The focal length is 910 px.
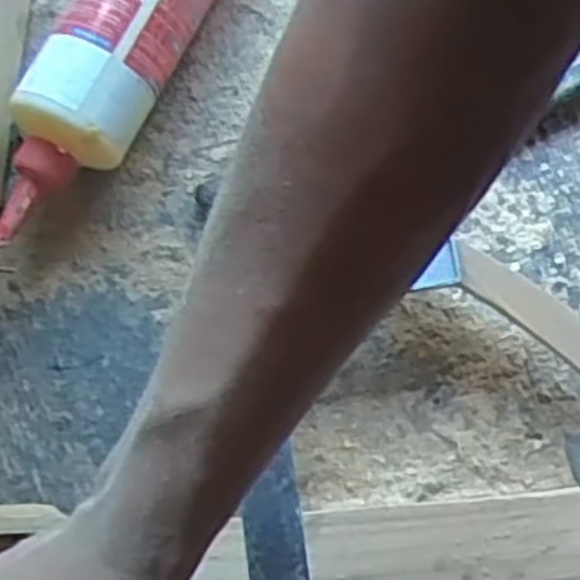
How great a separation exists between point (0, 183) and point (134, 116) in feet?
0.29

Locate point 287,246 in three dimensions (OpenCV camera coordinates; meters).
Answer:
(-0.001, -0.013, 0.265)

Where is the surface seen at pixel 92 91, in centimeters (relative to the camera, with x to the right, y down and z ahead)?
(-10.2, -10.3, 47.5)

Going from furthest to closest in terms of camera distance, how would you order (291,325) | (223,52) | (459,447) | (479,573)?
(223,52) → (459,447) → (479,573) → (291,325)

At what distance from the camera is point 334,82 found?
0.800ft

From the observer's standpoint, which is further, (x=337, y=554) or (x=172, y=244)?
(x=172, y=244)

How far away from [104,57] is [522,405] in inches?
11.27

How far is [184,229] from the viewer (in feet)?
1.71

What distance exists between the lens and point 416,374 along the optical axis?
0.49 metres

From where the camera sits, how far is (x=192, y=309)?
0.951ft

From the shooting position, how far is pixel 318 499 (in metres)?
0.48

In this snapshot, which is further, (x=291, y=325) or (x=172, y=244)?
(x=172, y=244)

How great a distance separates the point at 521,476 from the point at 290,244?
26.5 cm

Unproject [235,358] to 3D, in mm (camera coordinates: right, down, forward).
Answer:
(-16, 20, 279)

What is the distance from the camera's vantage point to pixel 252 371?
0.918 ft

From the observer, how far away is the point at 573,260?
0.50m

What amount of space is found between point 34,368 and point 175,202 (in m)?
0.12

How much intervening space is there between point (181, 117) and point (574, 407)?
27.5 centimetres

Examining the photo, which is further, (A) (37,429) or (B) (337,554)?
(A) (37,429)

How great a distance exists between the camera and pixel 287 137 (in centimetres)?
25.4

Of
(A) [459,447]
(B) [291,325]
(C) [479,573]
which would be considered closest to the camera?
(B) [291,325]

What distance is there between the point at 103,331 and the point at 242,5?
0.21 meters

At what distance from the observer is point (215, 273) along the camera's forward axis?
28.1 cm
